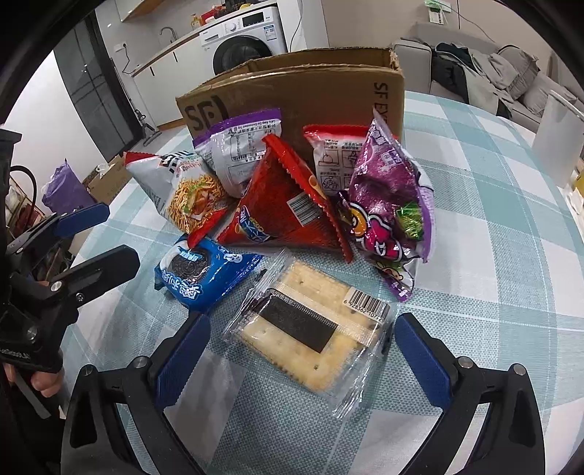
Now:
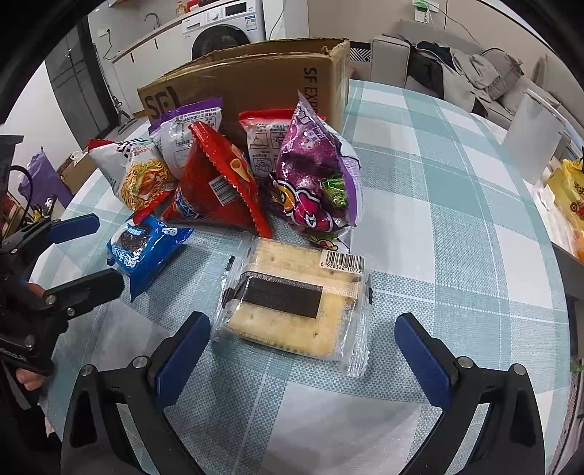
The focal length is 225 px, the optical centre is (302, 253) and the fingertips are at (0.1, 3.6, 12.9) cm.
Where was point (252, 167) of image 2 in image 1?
[319, 183]
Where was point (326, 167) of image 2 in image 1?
[401, 195]
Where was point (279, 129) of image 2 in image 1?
[352, 147]
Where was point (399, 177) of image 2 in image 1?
[456, 194]
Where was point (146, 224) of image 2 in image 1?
[202, 248]
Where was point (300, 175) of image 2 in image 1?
[374, 199]
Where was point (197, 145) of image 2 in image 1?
[274, 160]
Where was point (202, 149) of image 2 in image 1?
[281, 164]
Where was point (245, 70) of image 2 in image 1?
[304, 81]
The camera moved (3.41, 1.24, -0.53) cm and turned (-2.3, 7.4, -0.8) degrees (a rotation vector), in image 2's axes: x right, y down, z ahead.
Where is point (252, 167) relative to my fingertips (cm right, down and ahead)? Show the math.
In image 1: (319, 183)
Lens distortion: too large to triangulate
Estimated depth ≈ 17.7 cm
Right of the camera ≈ -4.3 cm
Down from the camera ≈ -7.3 cm
From the fingertips = (right, down, depth) − fingertips = (-4.3, -7.3, 17.7) − (0.1, 3.6, 12.9) = (-4.4, -10.9, 4.8) cm
Would closing now pinch that exact spot? no
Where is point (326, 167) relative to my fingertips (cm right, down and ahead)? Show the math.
In image 1: (401, 195)
Lens distortion: too large to triangulate
Estimated depth ≈ 12.3 cm
Right of the camera ≈ 1.4 cm
Down from the camera ≈ -4.9 cm
From the fingertips = (right, down, depth) − fingertips = (1.4, -4.9, 12.3) − (0.1, 3.6, 12.9) = (1.3, -8.5, -0.6) cm
Would closing now pinch that exact spot? no
